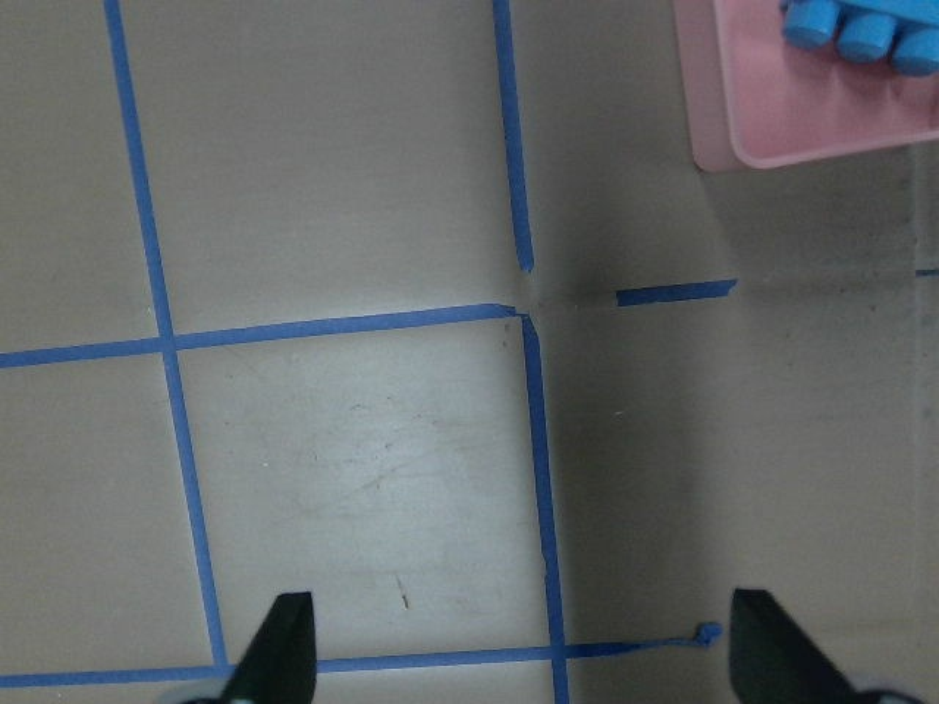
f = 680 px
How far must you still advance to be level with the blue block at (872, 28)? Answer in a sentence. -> Along where the gripper points, the separation between its tips and the blue block at (872, 28) is 17.7 cm.
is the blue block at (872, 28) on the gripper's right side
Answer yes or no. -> Yes
